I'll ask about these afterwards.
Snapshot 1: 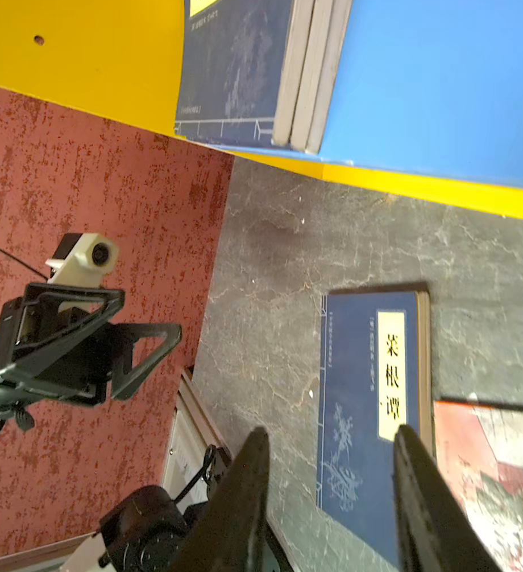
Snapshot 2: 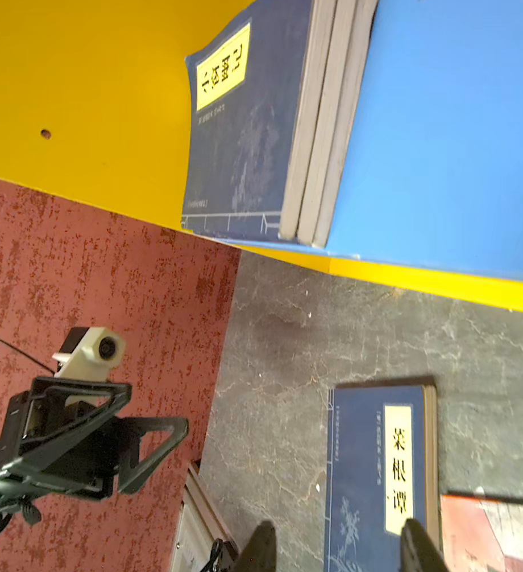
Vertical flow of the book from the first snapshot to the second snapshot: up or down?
Down.
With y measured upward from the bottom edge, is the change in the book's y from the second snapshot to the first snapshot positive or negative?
Positive.
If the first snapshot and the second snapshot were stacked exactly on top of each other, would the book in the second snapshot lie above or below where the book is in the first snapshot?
Below.
